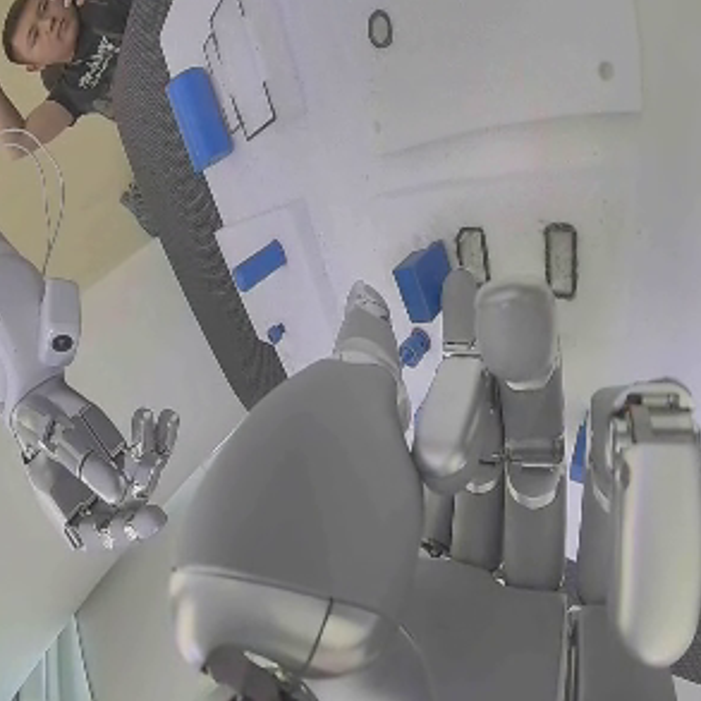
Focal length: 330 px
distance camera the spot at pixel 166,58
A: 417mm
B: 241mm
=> B: 241mm
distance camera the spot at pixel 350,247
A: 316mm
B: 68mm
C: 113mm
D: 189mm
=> D: 189mm
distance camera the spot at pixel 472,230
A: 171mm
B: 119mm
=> B: 119mm
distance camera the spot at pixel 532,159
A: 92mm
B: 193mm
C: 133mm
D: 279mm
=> A: 92mm
